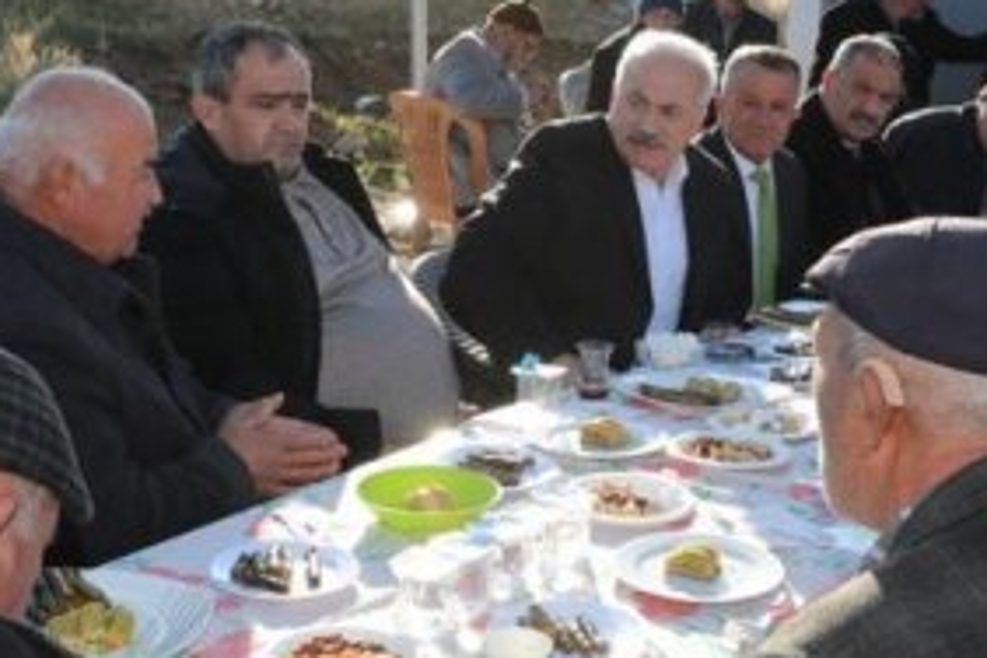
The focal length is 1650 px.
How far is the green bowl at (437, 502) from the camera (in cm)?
285.7
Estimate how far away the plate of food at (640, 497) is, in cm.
288.1
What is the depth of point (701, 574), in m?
2.572
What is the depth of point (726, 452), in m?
3.211
